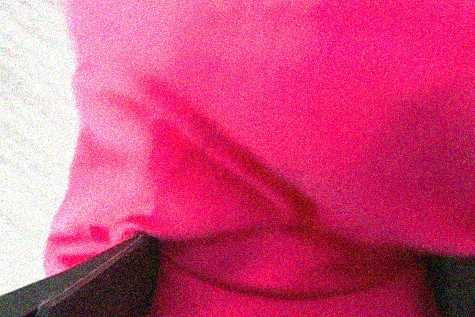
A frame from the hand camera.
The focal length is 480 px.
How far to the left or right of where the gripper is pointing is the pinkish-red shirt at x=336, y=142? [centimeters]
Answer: Right by 1.0 cm
